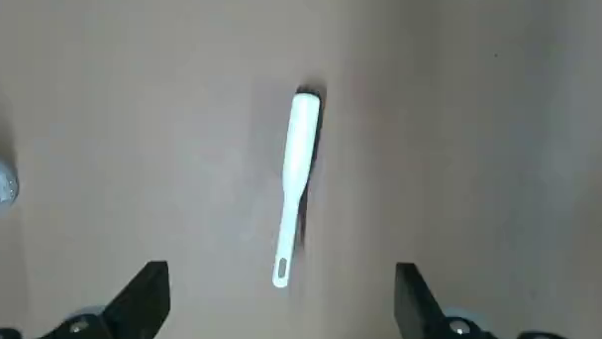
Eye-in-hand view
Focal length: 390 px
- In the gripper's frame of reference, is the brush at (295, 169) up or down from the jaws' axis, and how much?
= down: 3.6 centimeters
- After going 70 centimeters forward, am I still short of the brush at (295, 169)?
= no
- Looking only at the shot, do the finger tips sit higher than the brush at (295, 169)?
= no
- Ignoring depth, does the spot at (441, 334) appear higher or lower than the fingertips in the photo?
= lower
